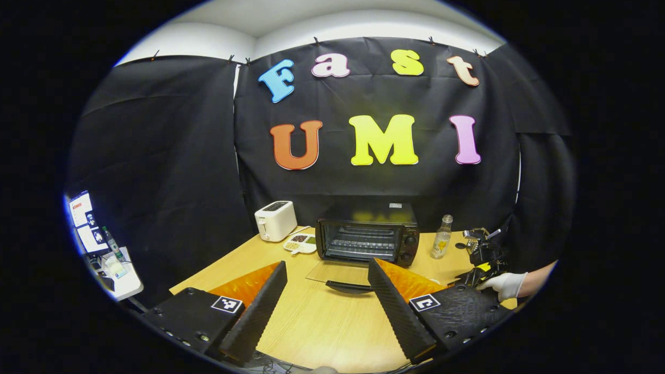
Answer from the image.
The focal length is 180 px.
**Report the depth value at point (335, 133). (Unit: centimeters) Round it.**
83

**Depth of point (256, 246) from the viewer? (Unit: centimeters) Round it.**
65

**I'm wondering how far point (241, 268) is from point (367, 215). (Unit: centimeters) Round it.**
49

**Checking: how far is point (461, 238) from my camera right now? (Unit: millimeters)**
565

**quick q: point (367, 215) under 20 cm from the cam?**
no

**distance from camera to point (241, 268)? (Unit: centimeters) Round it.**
48

